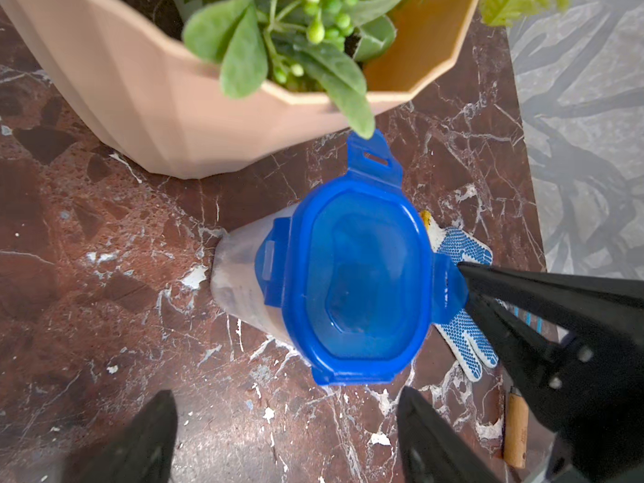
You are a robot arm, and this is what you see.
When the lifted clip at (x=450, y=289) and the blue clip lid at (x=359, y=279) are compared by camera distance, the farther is the lifted clip.
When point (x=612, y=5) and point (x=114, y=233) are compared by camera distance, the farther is point (x=612, y=5).
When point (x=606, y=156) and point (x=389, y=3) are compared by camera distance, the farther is point (x=606, y=156).
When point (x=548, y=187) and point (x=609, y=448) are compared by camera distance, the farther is point (x=548, y=187).
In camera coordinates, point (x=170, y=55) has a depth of 6cm.
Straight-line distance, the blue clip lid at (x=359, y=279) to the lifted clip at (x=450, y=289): 6cm.
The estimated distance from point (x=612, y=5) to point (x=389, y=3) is 65cm.
